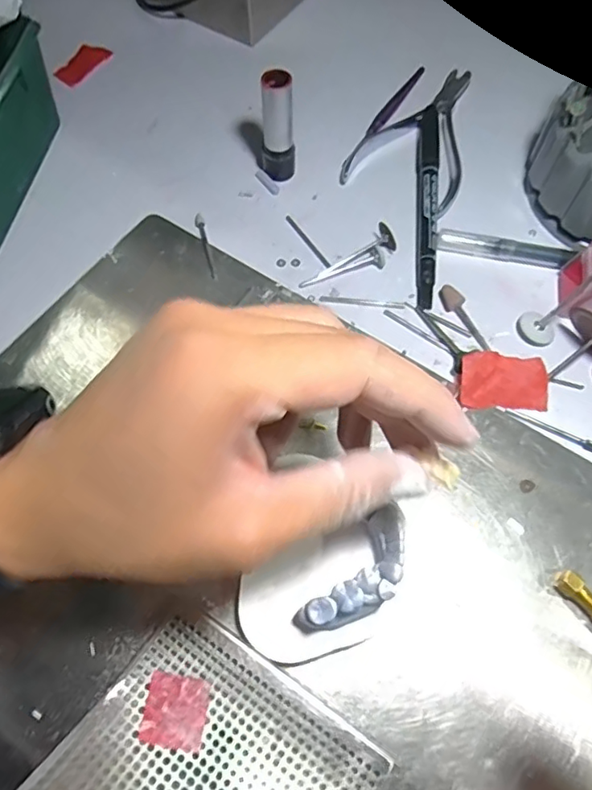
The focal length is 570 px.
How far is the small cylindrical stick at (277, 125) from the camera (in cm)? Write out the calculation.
Edges: (277, 68), (279, 182)
Actual span across the view ≈ 6.2 cm
Span in pixels = √((279 − 277)² + (182 − 68)²) = 114 px
Depth = focal length × actual span ÷ span in pixels = 570 × 6.2 ÷ 114 = 31.0 cm
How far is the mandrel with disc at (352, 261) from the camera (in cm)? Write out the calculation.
Edges: (301, 288), (385, 223)
Actual span across the view ≈ 5.6 cm
Span in pixels = √((385 − 301)² + (288 − 223)²) = 106 px
Depth = focal length × actual span ÷ span in pixels = 570 × 5.6 ÷ 106 = 30.1 cm
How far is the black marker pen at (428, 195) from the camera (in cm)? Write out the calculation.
Edges: (428, 105), (428, 310)
Actual span across the view ≈ 11.5 cm
Span in pixels = 310 − 105 = 205 px
Depth = focal length × actual span ÷ span in pixels = 570 × 11.5 ÷ 205 = 32.0 cm
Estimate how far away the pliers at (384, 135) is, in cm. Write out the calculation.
Edges: (339, 183), (470, 72)
Actual span across the view ≈ 10.3 cm
Span in pixels = √((470 − 339)² + (183 − 72)²) = 172 px
Depth = focal length × actual span ÷ span in pixels = 570 × 10.3 ÷ 172 = 34.1 cm
